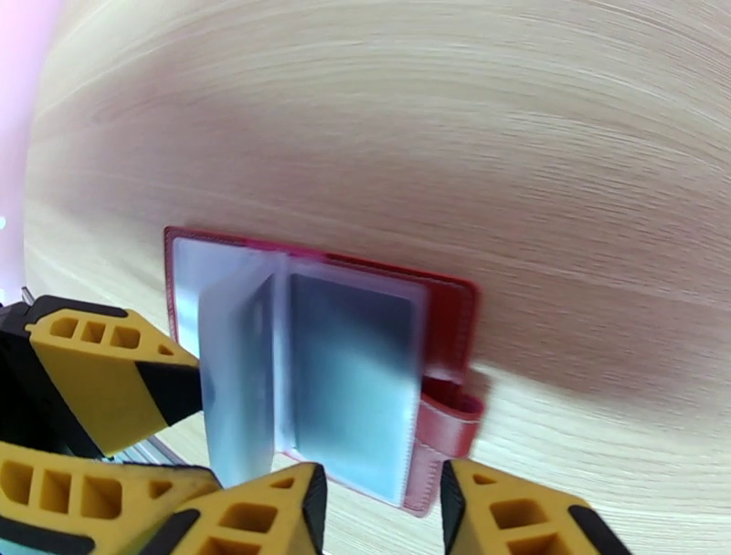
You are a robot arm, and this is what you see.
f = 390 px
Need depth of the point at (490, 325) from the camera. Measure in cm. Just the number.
12.3
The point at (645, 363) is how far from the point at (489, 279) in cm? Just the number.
6.3
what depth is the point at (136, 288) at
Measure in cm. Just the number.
21.2
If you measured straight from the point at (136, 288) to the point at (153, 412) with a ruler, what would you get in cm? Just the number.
14.5
